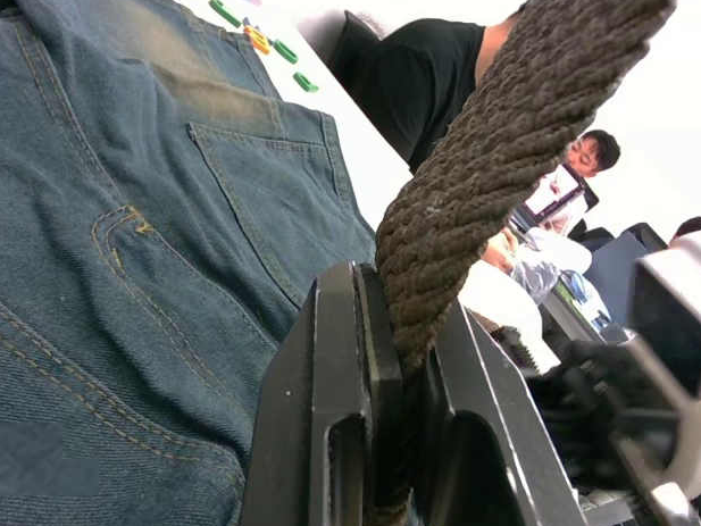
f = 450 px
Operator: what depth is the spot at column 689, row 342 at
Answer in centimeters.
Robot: 15.5
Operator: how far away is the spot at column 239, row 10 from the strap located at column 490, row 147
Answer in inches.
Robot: 24.4
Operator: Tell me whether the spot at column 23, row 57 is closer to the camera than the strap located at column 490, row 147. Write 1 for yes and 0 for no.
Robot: 0
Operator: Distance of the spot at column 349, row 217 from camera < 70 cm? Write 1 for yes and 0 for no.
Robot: 1
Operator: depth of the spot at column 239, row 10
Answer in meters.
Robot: 0.574
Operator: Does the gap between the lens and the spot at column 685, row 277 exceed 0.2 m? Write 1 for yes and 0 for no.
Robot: 0
